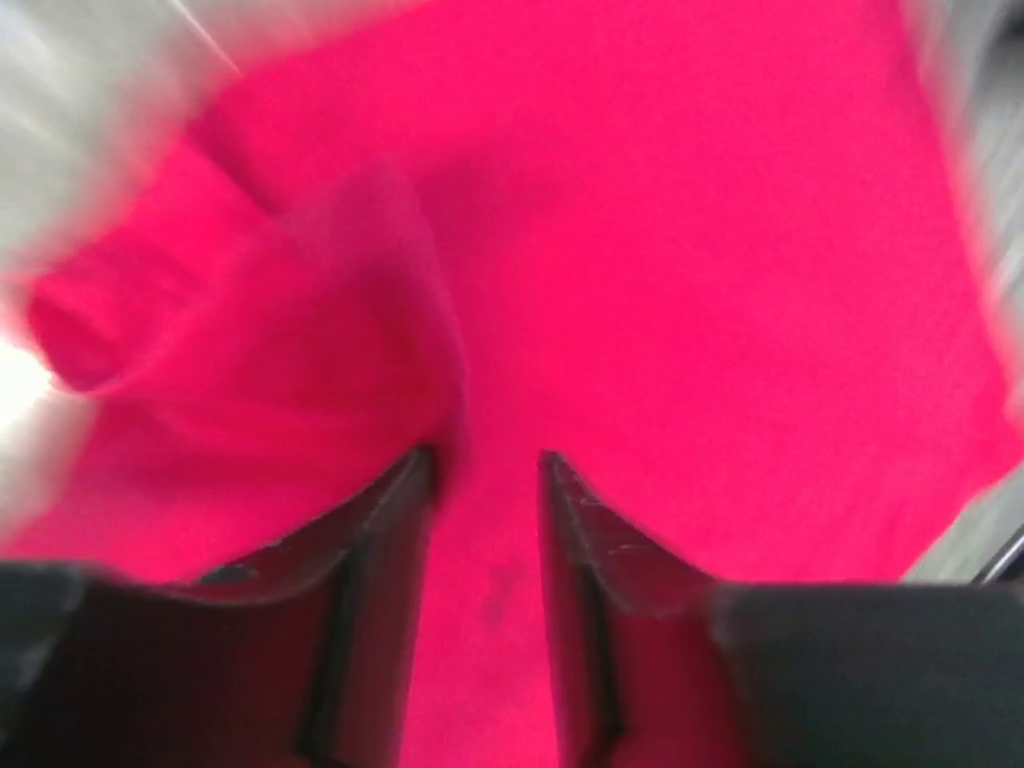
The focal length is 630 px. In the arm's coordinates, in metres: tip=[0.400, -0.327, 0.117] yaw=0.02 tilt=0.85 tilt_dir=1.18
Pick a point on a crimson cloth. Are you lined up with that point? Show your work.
Crimson cloth: at (642, 239)
Going straight down, the gripper lands at: (389, 404)
Offset right in the picture ≈ 0.118 m
Offset up in the picture ≈ 0.070 m
Picture right, in the arm's axes = (cos(yaw), sin(yaw)) = (cos(0.02), sin(0.02)) = (1.000, 0.020)
Picture up, in the arm's axes = (-sin(yaw), cos(yaw)) = (-0.020, 1.000)
Move = offset right * picture right + offset up * picture up = 0.118 * (1.000, 0.020) + 0.070 * (-0.020, 1.000) = (0.117, 0.072) m
New position = tip + move = (0.400, -0.327) + (0.117, 0.072) = (0.517, -0.255) m
Length of the move = sqrt(0.117^2 + 0.072^2) = 0.137 m
Lined up (within 0.02 m)? 0.137 >= 0.02, so no
